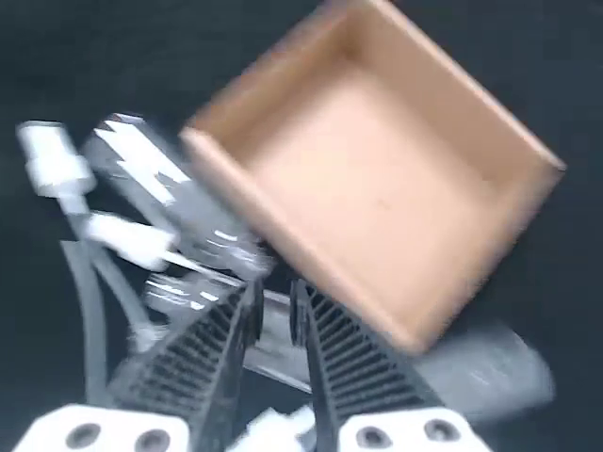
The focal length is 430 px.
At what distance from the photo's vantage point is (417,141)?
303 millimetres

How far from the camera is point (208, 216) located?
259mm

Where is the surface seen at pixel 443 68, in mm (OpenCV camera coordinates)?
(90, -93, 261)

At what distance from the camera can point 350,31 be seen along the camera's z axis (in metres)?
0.29

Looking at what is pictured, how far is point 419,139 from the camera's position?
304mm

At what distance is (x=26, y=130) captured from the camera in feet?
0.85

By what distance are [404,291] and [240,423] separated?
12.6 centimetres

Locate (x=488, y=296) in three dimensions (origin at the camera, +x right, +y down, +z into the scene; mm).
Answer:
(128, 50, 284)

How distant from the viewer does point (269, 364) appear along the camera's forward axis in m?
0.25

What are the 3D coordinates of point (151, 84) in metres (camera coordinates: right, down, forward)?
(-0.094, -0.089, 0.279)

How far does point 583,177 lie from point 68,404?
0.37m

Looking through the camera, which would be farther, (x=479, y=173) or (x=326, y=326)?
(x=479, y=173)

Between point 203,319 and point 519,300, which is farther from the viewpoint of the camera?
point 519,300

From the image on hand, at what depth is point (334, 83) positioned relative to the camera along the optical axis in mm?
305

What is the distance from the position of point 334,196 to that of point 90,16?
0.20 metres

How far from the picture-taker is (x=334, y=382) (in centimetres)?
9.0

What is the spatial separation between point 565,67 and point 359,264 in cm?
24.3

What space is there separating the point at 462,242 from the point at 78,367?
24.6cm

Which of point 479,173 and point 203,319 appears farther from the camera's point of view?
point 479,173

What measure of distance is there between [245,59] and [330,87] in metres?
0.06

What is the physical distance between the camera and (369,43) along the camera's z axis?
0.29 meters
